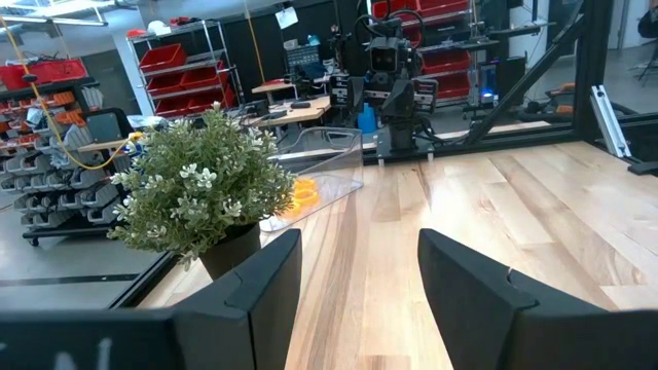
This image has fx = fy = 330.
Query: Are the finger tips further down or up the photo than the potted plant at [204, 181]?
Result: down
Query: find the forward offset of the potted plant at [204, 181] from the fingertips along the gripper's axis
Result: 19.8 centimetres
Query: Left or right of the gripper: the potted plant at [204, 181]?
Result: left
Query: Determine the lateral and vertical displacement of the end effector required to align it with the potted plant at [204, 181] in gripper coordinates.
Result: 13.1 centimetres left / 4.6 centimetres down
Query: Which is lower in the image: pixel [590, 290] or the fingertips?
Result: pixel [590, 290]
